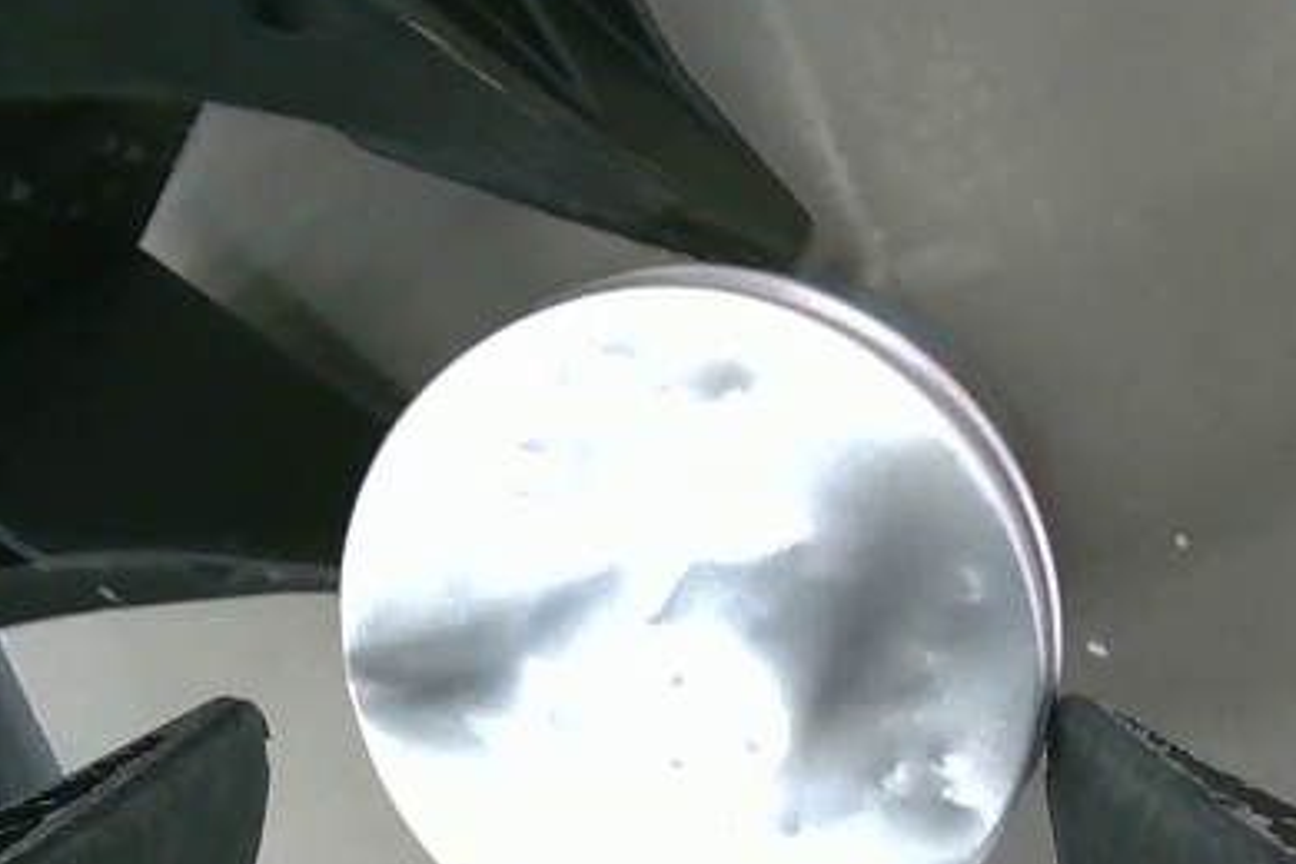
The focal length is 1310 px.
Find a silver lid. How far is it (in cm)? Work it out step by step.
Location: (699, 593)
Edge pixels: (391, 789), (1018, 476)
Size in the image = sqrt((1018 - 391)^2 + (789 - 476)^2) = 701 px
True size ≈ 8.3 cm
Depth = focal length * true size / size in the image = 1310 * 8.3 / 701 = 15.5 cm
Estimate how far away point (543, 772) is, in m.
0.153
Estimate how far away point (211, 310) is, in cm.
20.7
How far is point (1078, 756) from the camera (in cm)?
13.9
